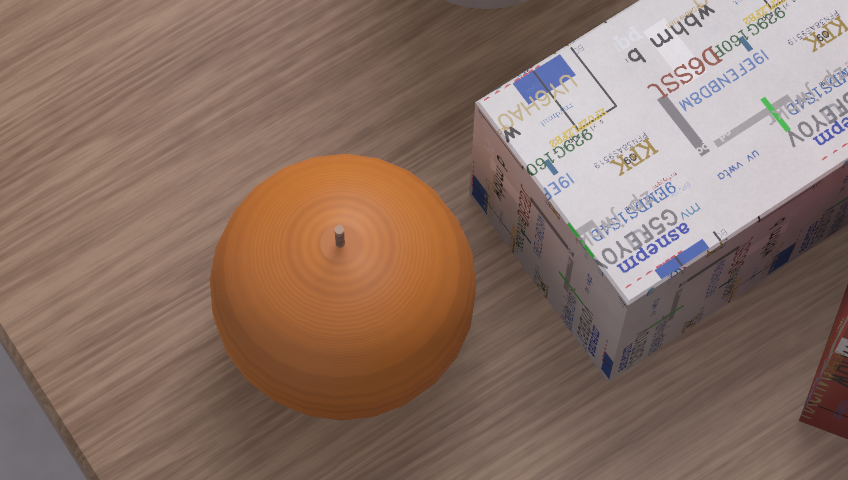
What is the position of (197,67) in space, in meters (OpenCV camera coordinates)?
(-0.069, -0.052, 0.737)

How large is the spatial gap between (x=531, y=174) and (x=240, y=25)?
0.437 ft

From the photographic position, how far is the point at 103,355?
0.704 metres

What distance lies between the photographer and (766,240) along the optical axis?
0.673 metres

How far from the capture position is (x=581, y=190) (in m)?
0.650

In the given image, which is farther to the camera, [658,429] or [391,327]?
[658,429]

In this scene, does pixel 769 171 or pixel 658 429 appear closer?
pixel 769 171

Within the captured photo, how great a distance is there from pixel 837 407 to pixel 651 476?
2.24 inches

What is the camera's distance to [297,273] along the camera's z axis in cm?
64.3

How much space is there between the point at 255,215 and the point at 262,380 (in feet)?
0.148

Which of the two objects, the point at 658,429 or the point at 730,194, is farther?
the point at 658,429

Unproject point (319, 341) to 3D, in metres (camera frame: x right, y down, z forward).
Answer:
(-0.028, 0.027, 0.643)

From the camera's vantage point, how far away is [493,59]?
739mm

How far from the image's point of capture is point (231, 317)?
65.5 centimetres

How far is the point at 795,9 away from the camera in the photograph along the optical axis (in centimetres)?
67.0

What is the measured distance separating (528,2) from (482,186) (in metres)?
0.073

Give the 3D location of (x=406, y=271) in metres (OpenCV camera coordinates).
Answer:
(-0.005, 0.008, 0.645)

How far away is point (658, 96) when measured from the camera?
660 mm

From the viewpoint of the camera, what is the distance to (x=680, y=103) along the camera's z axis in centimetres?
65.9

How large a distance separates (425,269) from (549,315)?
7.3 centimetres

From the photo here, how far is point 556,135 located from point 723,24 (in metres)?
0.057
